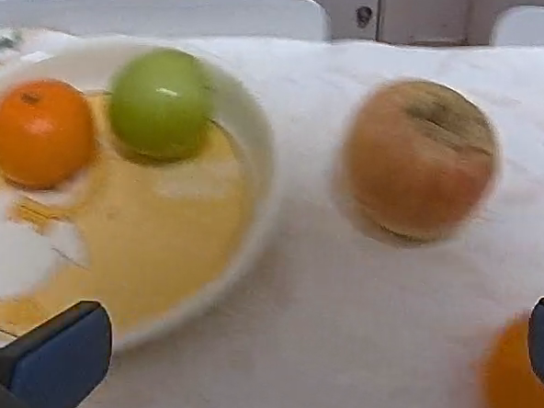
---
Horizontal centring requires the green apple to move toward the right.
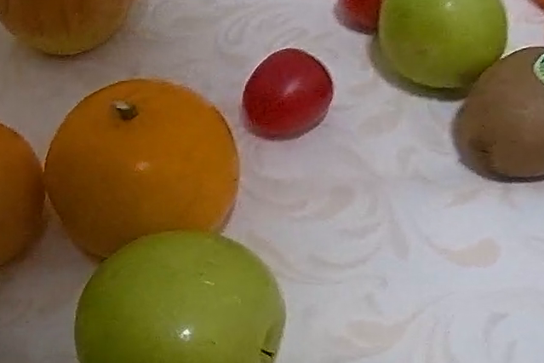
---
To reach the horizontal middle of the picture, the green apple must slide right.
